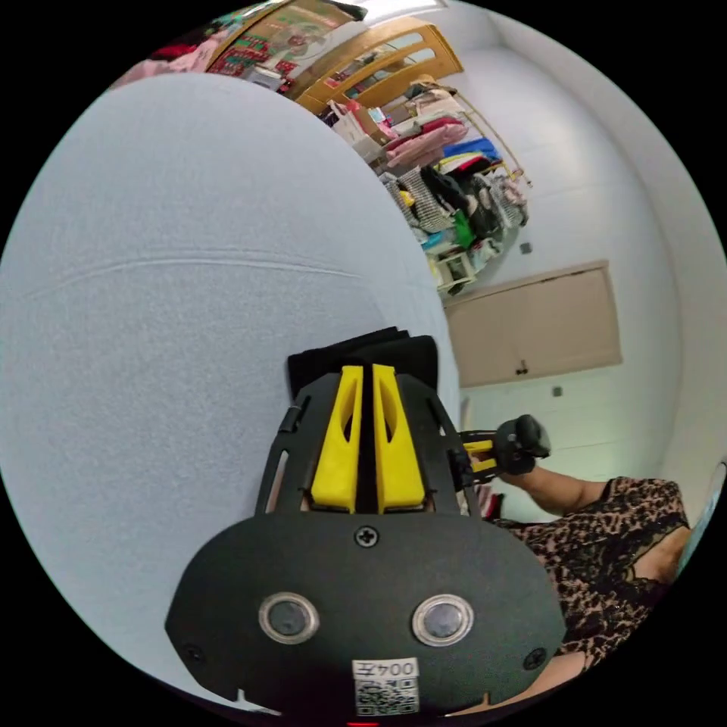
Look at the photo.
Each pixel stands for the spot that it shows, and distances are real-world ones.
distance between the spot at (521, 371) and the spot at (444, 234) ... 1.95 meters
the spot at (500, 339) depth estimate ... 2.41 meters
the spot at (450, 233) z distance from camera ... 1.72 meters
the spot at (450, 285)/the spot at (466, 384) farther from lens ... the spot at (466, 384)
distant one of the spot at (444, 234), the spot at (521, 371) ... the spot at (521, 371)
